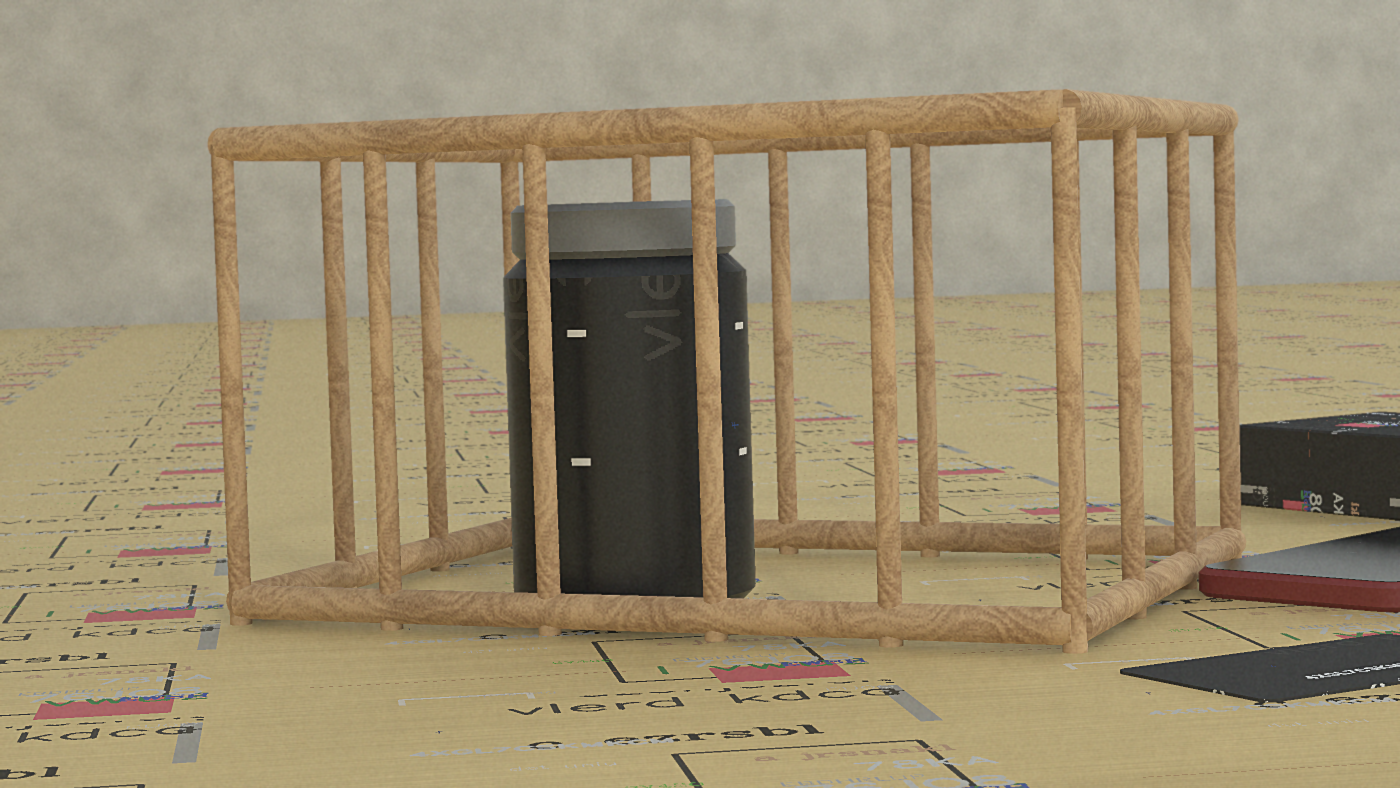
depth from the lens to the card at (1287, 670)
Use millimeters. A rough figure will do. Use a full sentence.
From the viewpoint of this photo, the card at (1287, 670) is 667 mm away.

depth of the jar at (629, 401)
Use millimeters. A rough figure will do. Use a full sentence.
From the viewpoint of this photo, the jar at (629, 401) is 770 mm away.

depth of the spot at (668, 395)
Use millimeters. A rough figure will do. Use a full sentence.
From the viewpoint of this photo, the spot at (668, 395) is 772 mm away.

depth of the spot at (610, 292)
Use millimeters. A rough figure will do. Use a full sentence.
From the viewpoint of this photo, the spot at (610, 292) is 768 mm away.

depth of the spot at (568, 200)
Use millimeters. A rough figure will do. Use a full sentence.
From the viewpoint of this photo, the spot at (568, 200) is 3322 mm away.

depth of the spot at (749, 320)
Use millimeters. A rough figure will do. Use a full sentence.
From the viewpoint of this photo, the spot at (749, 320) is 2843 mm away.

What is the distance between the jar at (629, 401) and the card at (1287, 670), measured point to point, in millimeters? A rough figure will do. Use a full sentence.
The Euclidean distance from the jar at (629, 401) to the card at (1287, 670) measures 197 mm.

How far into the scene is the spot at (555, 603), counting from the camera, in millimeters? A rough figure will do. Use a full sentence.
Looking through the camera, the spot at (555, 603) is about 760 mm away.

